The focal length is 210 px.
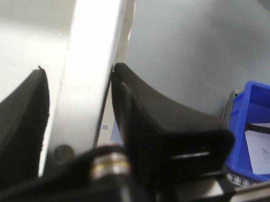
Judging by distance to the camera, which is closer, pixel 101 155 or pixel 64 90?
pixel 101 155

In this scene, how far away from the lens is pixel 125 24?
0.600 feet

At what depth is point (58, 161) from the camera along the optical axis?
0.076 metres

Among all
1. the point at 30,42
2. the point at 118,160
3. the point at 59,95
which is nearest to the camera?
the point at 118,160

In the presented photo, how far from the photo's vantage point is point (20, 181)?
0.075 m

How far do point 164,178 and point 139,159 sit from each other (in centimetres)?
1.7

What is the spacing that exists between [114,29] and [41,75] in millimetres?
45

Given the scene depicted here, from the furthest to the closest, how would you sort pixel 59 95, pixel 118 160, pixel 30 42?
pixel 30 42
pixel 59 95
pixel 118 160

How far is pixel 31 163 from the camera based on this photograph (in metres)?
0.087

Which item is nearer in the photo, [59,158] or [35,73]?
[59,158]

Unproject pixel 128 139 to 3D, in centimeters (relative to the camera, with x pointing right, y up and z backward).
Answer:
(-0.3, -2.0, -9.2)

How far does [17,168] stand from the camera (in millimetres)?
72

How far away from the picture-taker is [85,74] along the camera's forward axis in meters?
0.090

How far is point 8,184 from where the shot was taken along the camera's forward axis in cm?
6.6

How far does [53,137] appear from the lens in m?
0.078

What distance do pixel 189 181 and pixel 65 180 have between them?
1.39 inches

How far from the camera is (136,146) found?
79 millimetres

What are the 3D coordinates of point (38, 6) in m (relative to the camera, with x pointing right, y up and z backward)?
(-0.123, 0.111, -0.267)

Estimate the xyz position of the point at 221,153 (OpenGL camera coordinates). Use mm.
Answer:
(26, -18, -63)

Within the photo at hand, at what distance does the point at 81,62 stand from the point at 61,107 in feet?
0.069

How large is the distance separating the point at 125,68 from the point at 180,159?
0.067m

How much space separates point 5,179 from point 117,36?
0.072 m

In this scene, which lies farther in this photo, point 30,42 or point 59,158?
point 30,42
